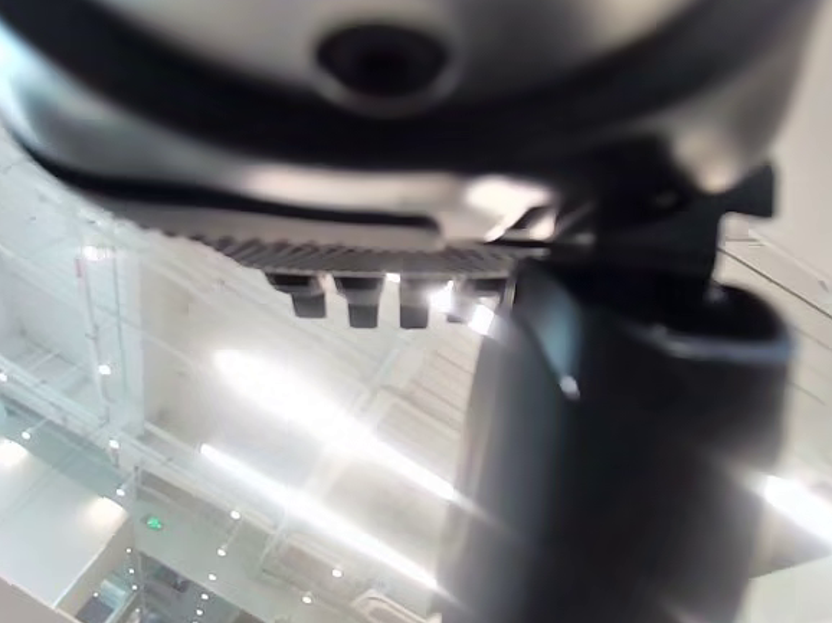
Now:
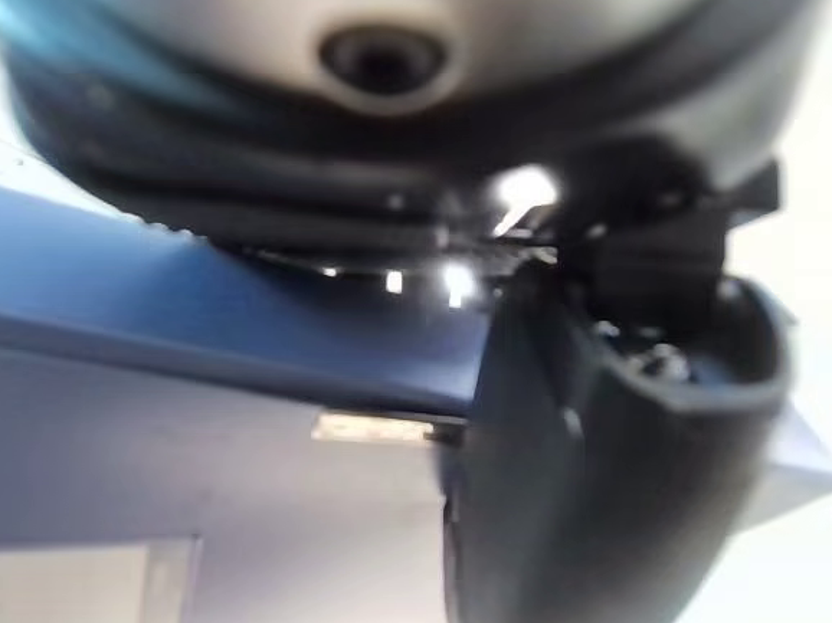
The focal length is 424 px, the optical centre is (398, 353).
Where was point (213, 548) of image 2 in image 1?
out of view
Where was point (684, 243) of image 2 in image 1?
on the gripper
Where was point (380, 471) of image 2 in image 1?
out of view
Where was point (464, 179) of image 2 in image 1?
moved
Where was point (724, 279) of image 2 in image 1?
on the gripper
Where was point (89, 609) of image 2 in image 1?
out of view
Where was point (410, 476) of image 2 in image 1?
out of view
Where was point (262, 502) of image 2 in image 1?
out of view
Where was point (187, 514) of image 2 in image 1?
out of view
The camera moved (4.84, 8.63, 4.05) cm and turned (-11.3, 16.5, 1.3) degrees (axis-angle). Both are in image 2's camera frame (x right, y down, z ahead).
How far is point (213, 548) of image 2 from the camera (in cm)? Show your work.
In image 1: out of view, so can't triangulate
Depth ≈ 8.9 cm
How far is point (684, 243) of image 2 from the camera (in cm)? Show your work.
In image 1: it moves with the camera, so can't triangulate
Depth ≈ 4.9 cm
